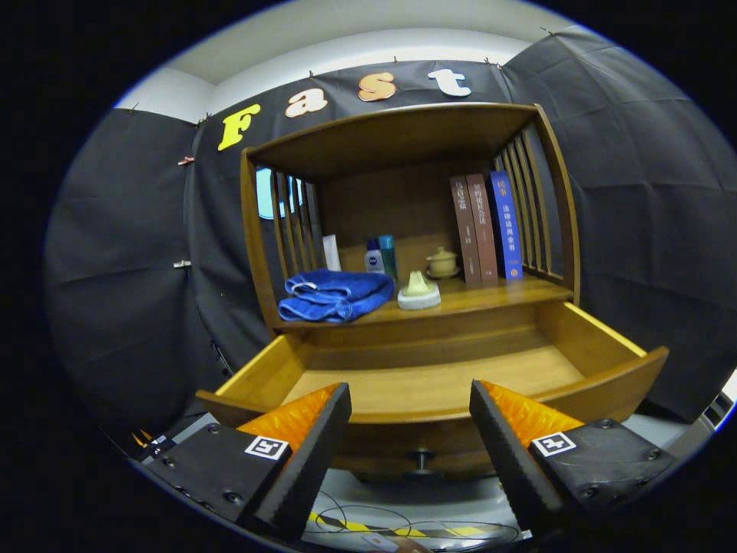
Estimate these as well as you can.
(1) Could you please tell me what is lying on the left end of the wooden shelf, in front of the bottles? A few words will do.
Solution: A folded blue towel
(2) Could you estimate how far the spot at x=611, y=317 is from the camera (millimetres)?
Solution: 609 millimetres.
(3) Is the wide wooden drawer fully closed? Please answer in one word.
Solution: No
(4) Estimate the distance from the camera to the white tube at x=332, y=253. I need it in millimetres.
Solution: 663 millimetres.
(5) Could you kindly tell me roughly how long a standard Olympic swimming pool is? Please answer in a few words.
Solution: About 50 metres
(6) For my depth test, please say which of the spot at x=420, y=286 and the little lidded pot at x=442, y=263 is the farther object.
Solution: The little lidded pot at x=442, y=263.
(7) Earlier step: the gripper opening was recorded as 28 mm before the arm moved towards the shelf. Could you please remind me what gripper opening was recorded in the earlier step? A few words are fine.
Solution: 28 mm
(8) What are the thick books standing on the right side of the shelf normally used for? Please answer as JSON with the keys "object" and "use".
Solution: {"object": "books", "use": "reading"}
